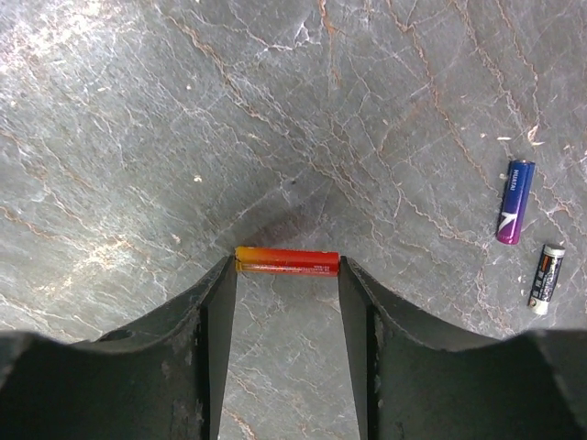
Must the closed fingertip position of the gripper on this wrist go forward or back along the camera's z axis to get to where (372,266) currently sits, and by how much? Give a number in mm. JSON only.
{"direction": "forward", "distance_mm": 28}

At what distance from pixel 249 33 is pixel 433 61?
7.9 centimetres

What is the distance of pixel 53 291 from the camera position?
0.139 metres

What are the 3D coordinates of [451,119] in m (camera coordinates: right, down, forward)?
(0.073, -0.046, 0.164)

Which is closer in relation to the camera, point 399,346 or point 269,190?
point 399,346

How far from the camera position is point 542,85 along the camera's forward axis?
17.2cm

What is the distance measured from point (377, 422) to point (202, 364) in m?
0.045

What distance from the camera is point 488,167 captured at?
0.584 feet

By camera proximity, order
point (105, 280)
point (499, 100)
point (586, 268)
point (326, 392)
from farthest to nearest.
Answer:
1. point (586, 268)
2. point (326, 392)
3. point (499, 100)
4. point (105, 280)

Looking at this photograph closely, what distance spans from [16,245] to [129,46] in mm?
83

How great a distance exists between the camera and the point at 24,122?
0.390ft

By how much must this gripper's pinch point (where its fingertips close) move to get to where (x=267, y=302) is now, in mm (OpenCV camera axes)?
(-9, 20, 18)

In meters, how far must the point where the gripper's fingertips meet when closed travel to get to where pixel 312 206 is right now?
0.028

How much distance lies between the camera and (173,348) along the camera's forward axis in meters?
0.068

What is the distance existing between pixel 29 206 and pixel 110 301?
0.047 m

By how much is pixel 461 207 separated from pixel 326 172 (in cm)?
7.7

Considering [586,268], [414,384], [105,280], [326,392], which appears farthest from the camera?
[586,268]

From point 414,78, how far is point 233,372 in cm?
15.9

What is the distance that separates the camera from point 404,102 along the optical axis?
0.507ft

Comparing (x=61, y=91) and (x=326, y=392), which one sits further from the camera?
(x=326, y=392)

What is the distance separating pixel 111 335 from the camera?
7.4 cm

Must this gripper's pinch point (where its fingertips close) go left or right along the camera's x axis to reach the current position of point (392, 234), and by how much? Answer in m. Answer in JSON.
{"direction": "right", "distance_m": 0.051}

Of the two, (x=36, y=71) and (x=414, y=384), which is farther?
(x=36, y=71)

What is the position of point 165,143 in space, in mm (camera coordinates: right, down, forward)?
(-47, -29, 133)

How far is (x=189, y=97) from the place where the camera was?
0.429 feet

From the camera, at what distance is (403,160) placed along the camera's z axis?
16.3 cm

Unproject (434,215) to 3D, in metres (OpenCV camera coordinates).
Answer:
(0.071, -0.002, 0.178)
